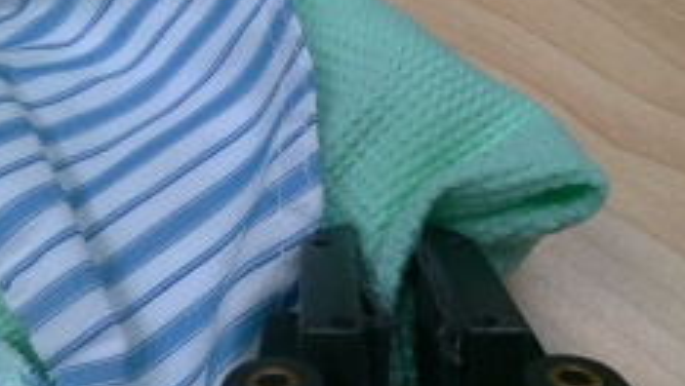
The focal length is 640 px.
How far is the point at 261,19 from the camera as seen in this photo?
0.391 feet

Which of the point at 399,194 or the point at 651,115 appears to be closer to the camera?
the point at 399,194

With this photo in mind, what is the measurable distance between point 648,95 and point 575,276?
4.9 cm

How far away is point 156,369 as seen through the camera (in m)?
0.09

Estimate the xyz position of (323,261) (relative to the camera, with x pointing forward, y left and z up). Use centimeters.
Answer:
(8.7, 0.3, -1.0)

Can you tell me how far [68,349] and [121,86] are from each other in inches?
2.42

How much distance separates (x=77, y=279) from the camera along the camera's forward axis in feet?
0.31

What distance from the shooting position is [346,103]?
4.19 inches

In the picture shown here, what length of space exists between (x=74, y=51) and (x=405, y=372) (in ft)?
0.32

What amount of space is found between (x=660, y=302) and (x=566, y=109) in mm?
46

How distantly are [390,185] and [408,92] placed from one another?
0.052 ft

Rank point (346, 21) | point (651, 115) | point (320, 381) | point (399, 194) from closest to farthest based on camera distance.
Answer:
point (320, 381), point (399, 194), point (346, 21), point (651, 115)

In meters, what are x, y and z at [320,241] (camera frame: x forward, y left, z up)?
(0.093, 0.003, -0.007)

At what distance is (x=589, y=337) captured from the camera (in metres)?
0.12

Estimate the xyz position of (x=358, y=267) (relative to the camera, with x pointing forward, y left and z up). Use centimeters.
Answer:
(8.6, -0.2, -1.0)

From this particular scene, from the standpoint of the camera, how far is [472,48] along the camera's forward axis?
15.3cm

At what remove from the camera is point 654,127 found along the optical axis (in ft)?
0.46

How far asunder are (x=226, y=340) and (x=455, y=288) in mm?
35

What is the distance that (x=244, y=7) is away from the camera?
0.12m

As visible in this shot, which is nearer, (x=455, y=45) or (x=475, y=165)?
(x=475, y=165)

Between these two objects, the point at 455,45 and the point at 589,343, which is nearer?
the point at 589,343

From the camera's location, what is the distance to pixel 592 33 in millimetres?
154

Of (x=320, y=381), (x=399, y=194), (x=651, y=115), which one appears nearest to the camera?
(x=320, y=381)
